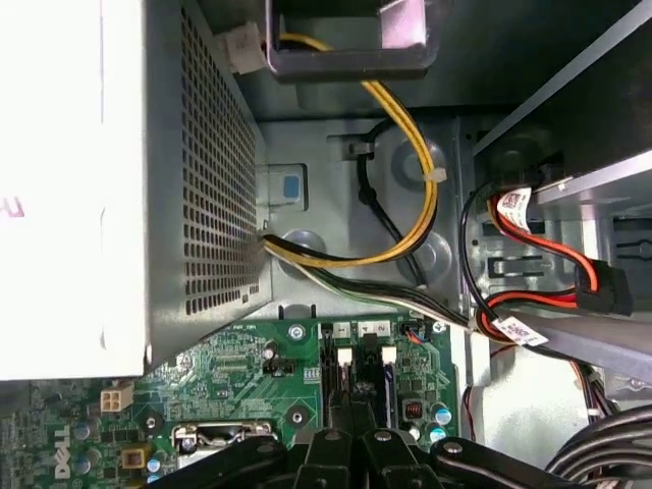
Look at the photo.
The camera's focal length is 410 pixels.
Judging by depth only, is the point at column 71, row 331 nearer to the viewer than the point at column 545, row 257? Return JSON.
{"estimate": true}

Distance, the point at column 295, row 375 to the point at column 203, row 381 (centimetres)? Return JSON.
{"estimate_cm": 4.8}

Let me check the distance from the point at column 539, row 376 to the point at column 621, row 410. [centimetres] Return JSON.
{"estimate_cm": 6.2}

Distance of the point at column 295, row 375 from camera < 8.6 centimeters? Return JSON.
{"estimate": false}

Along the viewing direction, how far away is the point at column 203, row 381 (centimetres)? Return JSON.
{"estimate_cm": 20.8}

i need the depth for the point at column 539, row 376
[centimetres] Return JSON.
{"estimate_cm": 22.1}

